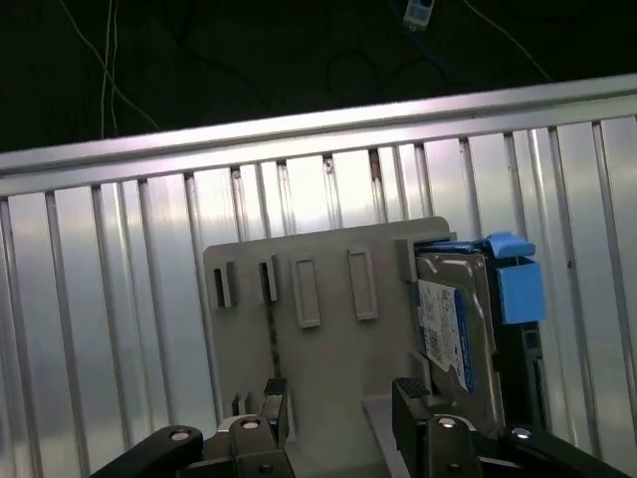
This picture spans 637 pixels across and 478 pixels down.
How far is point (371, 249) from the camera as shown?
32.9 cm

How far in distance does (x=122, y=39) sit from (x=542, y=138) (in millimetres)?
1235

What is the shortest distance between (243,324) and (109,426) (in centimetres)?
14.5

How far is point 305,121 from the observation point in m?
0.338

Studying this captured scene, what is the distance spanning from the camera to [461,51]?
3.839ft

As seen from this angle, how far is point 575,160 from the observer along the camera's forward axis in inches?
13.51

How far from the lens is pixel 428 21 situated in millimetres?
1168

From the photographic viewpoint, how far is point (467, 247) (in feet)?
0.684

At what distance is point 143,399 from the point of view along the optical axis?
0.333 meters

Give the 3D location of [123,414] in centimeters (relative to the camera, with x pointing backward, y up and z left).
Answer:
(-33.2, -14.6, 16.3)

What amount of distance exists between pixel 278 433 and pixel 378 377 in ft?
0.739

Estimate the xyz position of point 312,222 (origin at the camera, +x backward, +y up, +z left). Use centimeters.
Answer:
(-33.8, 1.8, 0.3)

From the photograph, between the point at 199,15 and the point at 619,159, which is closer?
the point at 619,159

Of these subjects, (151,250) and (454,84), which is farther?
(454,84)

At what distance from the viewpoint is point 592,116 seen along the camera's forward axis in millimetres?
343

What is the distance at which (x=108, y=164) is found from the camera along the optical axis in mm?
337

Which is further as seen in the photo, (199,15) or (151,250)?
(199,15)

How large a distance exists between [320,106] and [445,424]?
1151 mm

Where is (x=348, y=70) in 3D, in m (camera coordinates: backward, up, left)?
(-1.163, 0.511, -0.097)

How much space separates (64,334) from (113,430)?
9.2 cm

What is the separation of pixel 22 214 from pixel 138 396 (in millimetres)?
184
